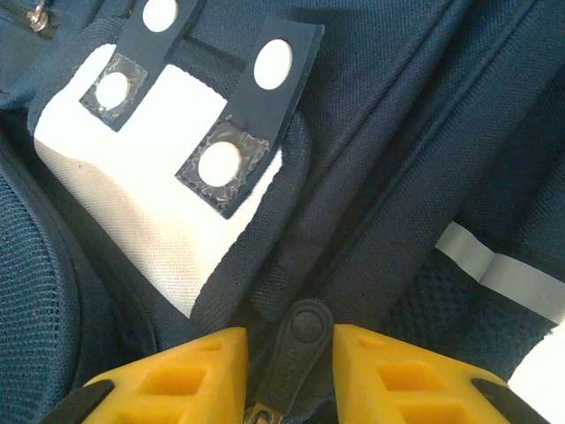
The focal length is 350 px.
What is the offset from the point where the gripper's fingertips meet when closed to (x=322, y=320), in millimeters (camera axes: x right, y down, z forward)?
(9, -6, 1)

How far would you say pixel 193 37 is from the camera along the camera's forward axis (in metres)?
0.123

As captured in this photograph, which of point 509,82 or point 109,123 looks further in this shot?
point 109,123

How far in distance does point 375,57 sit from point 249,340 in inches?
3.42

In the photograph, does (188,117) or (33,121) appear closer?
(188,117)

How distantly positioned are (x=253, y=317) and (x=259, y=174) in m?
0.041

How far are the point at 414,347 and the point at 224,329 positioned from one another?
46mm

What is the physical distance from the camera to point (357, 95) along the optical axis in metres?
0.095

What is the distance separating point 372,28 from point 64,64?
122mm

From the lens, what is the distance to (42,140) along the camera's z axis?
5.36 inches

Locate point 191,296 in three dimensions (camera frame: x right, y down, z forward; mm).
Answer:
(-27, 24, 104)

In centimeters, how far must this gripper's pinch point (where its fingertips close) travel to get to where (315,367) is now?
1.2

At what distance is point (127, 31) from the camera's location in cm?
13.1

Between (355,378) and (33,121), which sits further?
(33,121)

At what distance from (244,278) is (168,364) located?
0.103ft

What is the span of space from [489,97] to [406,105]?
0.022 metres

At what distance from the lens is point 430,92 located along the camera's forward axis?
0.096m

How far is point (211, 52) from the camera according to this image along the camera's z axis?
11.8cm

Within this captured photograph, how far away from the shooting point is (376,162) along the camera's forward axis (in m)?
0.098

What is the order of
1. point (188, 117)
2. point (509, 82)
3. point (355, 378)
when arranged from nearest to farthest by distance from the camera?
point (355, 378) → point (509, 82) → point (188, 117)

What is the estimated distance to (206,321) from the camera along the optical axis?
0.099m

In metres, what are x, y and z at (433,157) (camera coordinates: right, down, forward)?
(0.041, -0.016, 0.094)

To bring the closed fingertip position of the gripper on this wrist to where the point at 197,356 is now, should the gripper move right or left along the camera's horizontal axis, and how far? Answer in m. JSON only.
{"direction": "left", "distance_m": 0.020}

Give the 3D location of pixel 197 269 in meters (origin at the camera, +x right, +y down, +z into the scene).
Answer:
(-0.025, 0.016, 0.104)

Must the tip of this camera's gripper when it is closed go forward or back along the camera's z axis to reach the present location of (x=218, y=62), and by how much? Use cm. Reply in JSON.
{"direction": "forward", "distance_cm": 2.2}

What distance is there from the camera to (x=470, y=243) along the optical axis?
10.5cm

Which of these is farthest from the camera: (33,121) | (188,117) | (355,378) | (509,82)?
(33,121)
